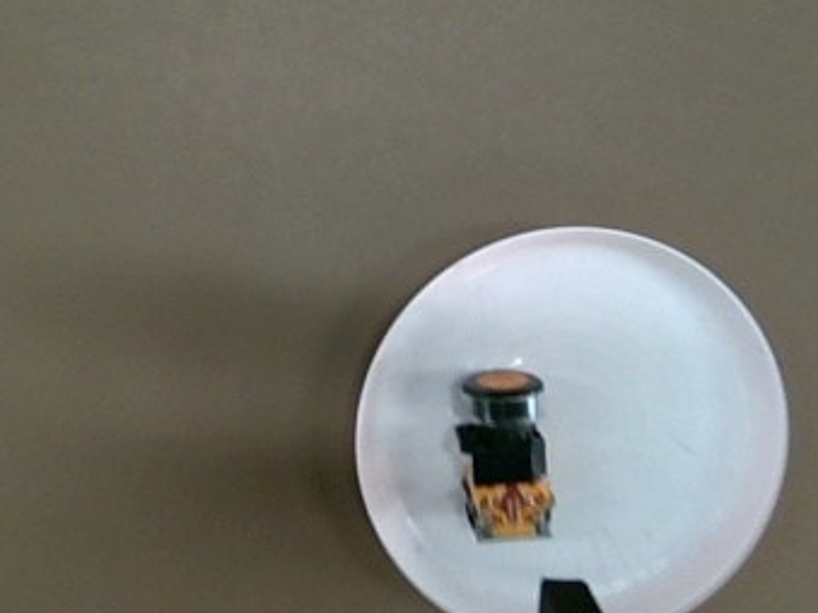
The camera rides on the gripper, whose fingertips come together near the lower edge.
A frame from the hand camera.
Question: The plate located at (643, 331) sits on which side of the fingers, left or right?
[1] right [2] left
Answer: 1

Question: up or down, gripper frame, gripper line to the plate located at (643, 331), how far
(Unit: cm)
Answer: 0.2 centimeters up

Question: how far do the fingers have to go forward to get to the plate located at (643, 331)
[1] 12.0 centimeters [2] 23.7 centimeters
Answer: 2

